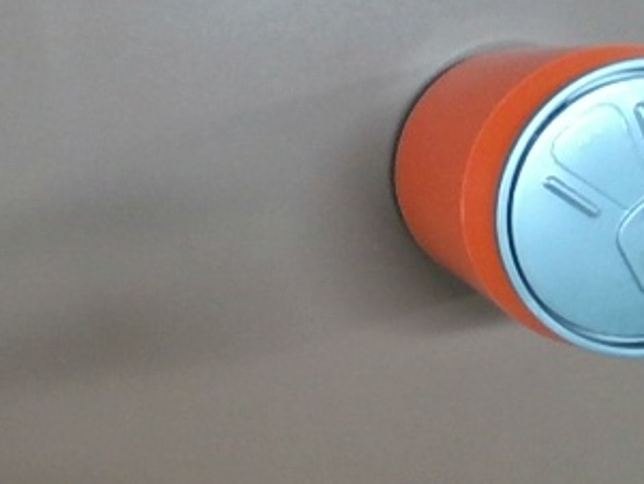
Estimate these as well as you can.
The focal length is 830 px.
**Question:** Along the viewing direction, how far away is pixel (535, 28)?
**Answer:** 647 millimetres

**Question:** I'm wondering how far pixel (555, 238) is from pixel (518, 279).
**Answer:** 29 millimetres

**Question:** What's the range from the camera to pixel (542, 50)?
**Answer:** 543 millimetres

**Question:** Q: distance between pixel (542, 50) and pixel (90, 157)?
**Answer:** 331 millimetres

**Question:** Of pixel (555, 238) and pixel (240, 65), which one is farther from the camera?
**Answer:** pixel (240, 65)

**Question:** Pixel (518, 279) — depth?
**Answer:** 469 millimetres

